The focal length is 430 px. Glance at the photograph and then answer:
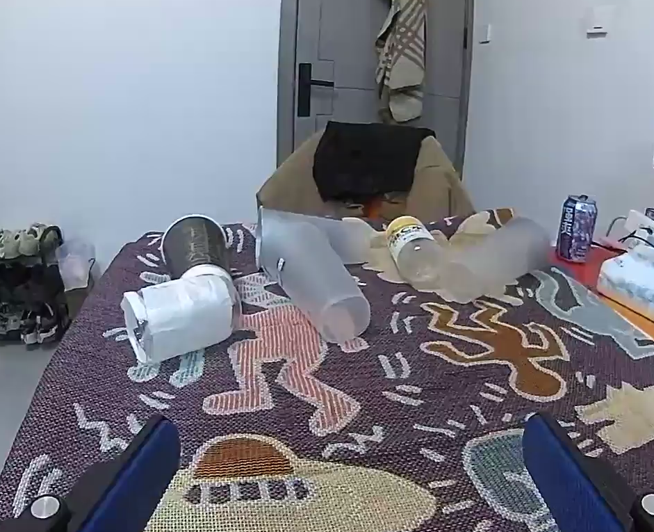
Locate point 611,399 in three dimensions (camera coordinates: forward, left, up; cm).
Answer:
(31.9, -26.3, -12.0)

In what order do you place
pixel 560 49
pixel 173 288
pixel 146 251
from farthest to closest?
1. pixel 560 49
2. pixel 146 251
3. pixel 173 288

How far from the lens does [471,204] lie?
107.9 cm

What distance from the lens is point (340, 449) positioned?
0.28 metres

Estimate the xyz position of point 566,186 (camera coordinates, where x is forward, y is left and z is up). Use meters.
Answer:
(1.302, -0.822, 0.289)

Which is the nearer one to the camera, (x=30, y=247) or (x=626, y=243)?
(x=626, y=243)

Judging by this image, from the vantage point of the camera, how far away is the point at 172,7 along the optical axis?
150.9cm

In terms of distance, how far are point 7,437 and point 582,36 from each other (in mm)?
2421

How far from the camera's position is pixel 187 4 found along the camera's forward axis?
4.988ft

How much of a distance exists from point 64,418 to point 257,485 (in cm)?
16.3

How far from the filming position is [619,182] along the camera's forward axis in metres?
1.05

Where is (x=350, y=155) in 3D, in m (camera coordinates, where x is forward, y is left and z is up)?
(1.168, -0.064, 0.309)

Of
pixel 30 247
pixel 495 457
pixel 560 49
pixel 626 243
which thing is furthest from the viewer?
pixel 30 247

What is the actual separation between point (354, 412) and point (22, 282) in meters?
1.88

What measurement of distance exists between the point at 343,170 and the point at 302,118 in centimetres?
76.0

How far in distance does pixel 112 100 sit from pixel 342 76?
101.8 centimetres

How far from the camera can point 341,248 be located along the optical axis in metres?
0.61

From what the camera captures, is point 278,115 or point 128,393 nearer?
point 128,393

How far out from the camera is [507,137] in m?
1.63

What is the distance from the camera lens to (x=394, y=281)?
1.859 ft

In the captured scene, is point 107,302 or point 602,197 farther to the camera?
point 602,197

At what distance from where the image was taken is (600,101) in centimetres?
108.1

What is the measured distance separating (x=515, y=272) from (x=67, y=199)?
1884 millimetres
